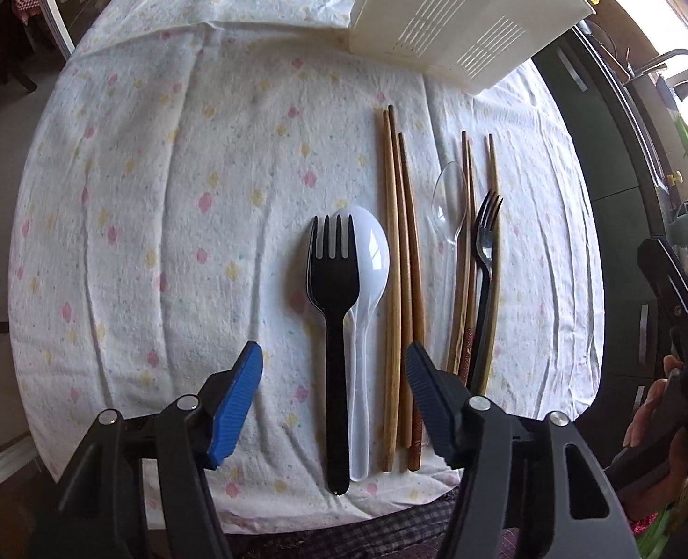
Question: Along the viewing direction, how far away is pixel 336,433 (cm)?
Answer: around 14.6 cm

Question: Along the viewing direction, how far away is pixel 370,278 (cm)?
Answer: around 15.8 cm

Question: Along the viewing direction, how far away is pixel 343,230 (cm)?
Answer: around 15.4 cm

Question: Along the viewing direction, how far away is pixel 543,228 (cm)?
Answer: around 22.1 cm

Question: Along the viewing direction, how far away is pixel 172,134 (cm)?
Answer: around 13.4 cm

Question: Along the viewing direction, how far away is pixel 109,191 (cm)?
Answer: around 12.0 cm

